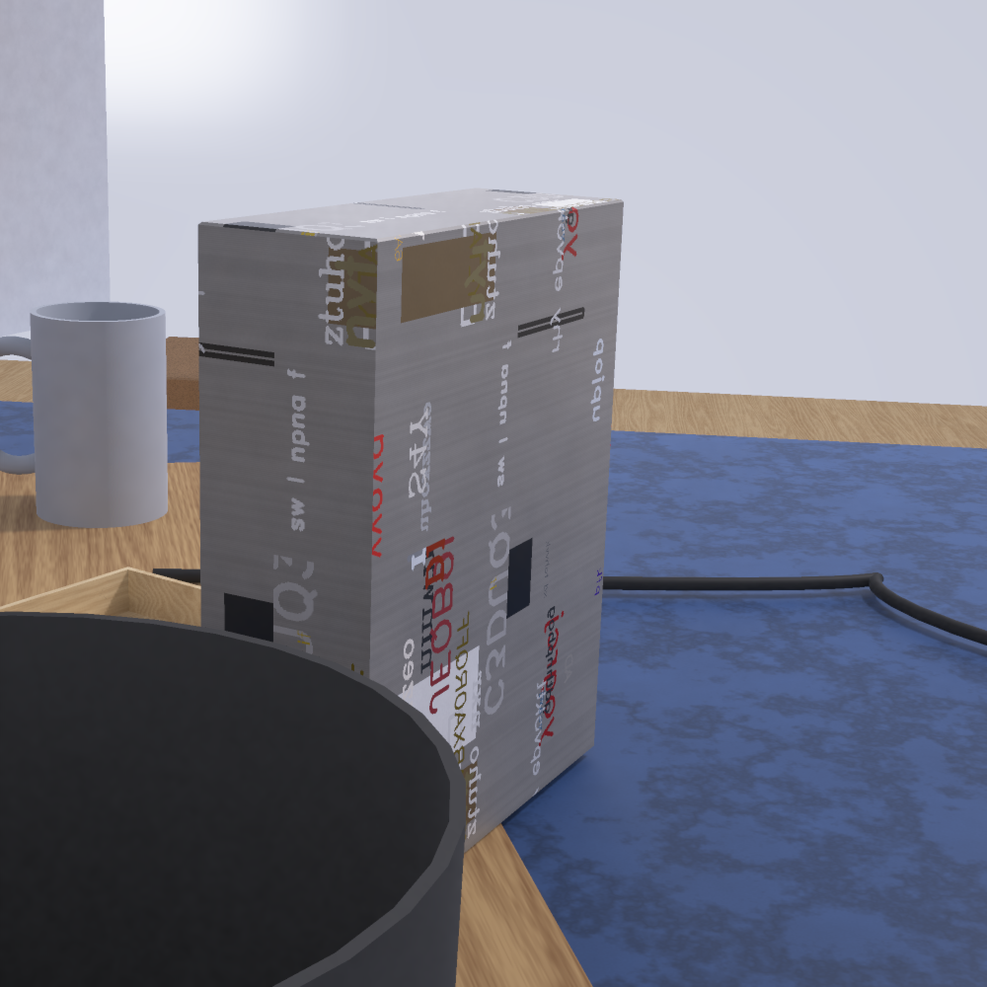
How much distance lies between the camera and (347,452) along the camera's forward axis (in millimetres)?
463

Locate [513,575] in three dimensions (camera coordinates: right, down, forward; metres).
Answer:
(0.006, 0.026, 0.551)

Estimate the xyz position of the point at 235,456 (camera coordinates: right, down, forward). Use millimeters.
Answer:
(-72, -10, 481)

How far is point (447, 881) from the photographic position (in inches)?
11.62

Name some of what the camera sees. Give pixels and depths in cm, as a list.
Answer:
- box (419, 458): 48.3 cm

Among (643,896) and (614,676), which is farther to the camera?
(614,676)

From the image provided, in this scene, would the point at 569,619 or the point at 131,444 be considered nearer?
the point at 569,619

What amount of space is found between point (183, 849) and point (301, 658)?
6.5cm

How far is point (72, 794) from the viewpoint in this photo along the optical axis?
1.380 ft

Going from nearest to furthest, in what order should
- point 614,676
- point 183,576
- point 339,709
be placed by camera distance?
point 339,709, point 614,676, point 183,576

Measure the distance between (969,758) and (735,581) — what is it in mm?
197

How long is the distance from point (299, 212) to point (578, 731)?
22.3cm

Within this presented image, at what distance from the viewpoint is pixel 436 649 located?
0.510m

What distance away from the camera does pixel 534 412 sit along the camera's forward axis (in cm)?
54.6

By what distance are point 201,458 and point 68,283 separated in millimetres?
5735

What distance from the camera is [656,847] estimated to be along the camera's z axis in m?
0.565

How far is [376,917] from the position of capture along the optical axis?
1.245 ft

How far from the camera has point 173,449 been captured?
42.25 inches
